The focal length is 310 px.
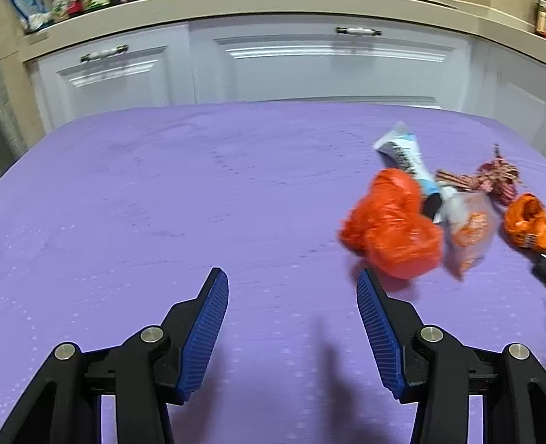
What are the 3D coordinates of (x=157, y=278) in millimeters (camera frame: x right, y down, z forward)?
(-79, 39, 199)

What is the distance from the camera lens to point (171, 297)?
0.189 meters

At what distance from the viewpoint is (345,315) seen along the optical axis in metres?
0.176

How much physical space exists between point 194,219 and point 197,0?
541 millimetres

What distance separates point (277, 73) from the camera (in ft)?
2.202

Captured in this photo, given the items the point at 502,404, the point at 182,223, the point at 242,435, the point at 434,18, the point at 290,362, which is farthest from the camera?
the point at 434,18

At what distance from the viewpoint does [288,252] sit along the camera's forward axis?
216mm

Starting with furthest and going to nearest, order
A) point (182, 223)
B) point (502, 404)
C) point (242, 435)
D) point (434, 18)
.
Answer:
point (434, 18) > point (182, 223) > point (242, 435) > point (502, 404)

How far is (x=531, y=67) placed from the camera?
1.650 ft

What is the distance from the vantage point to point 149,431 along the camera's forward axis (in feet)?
0.161

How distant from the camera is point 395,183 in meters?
0.202

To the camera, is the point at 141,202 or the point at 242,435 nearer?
the point at 242,435

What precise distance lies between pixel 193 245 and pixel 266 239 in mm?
54

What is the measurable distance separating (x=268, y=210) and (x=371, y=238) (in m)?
0.102

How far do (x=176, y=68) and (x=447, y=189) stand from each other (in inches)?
24.32

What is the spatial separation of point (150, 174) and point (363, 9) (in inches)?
24.67

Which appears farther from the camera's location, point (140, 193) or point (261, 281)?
point (140, 193)

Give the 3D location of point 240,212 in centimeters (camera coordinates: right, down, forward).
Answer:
(-2.7, -0.8, 24.9)

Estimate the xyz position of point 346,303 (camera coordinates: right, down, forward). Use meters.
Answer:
(0.045, 0.051, 0.183)

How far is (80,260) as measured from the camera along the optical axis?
8.26 inches

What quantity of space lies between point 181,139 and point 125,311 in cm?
23.0

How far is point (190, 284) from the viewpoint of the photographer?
19.6cm

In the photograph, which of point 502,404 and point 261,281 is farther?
point 261,281
